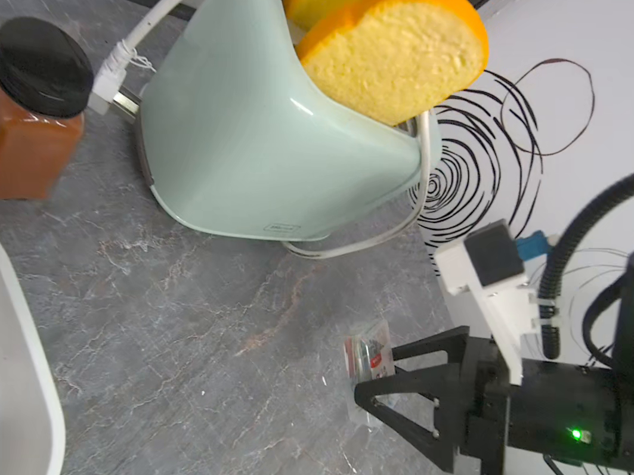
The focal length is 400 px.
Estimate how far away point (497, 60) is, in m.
0.615
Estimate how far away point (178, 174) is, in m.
0.296
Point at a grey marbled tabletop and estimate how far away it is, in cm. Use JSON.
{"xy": [211, 358], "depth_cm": 33.1}
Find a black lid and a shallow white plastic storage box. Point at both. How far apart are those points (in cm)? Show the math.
Black lid: pixel (40, 64), depth ≈ 19.0 cm
Shallow white plastic storage box: pixel (26, 321), depth ≈ 19.1 cm
Offset in the image plane ≈ 11.5 cm
Depth offset = 19.1 - 19.0 = 0.1 cm
Straight-line distance = √(offset in the image plane² + depth offset²) = √(11.5² + 0.1²) = 11.5 cm
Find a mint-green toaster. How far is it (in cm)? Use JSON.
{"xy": [260, 129], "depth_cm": 25.0}
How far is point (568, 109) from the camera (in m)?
0.564
